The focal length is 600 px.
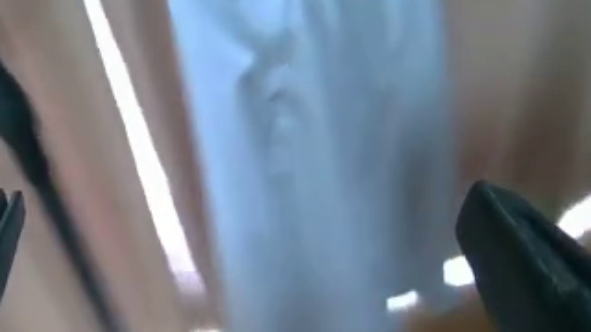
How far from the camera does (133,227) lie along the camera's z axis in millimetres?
892

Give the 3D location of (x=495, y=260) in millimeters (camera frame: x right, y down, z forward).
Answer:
(48, 23, 152)

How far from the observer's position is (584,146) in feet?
3.816

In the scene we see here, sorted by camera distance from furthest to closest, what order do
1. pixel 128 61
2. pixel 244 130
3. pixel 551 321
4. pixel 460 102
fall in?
1. pixel 460 102
2. pixel 128 61
3. pixel 244 130
4. pixel 551 321

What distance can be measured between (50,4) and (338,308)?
1.584 feet

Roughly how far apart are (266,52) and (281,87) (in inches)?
0.90

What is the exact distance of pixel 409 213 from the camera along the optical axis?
0.740m

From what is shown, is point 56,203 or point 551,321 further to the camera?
point 56,203

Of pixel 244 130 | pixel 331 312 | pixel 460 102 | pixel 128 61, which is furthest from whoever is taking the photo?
pixel 460 102

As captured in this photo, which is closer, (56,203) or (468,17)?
(56,203)

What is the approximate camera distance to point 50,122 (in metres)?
0.760

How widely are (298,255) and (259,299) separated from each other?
0.041 metres

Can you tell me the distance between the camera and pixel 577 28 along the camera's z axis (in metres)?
0.988

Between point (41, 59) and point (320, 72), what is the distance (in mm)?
480

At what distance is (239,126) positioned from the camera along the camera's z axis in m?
0.333

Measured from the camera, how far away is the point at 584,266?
0.136 meters

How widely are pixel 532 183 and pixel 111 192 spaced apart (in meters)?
0.769

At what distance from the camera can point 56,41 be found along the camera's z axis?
0.702 metres

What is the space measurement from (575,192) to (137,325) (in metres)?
0.870

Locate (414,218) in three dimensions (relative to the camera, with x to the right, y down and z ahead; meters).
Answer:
(0.140, 0.064, 0.750)

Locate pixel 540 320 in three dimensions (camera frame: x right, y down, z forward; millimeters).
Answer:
(51, 33, 132)

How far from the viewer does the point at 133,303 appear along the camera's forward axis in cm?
99.0

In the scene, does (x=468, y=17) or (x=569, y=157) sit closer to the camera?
(x=468, y=17)
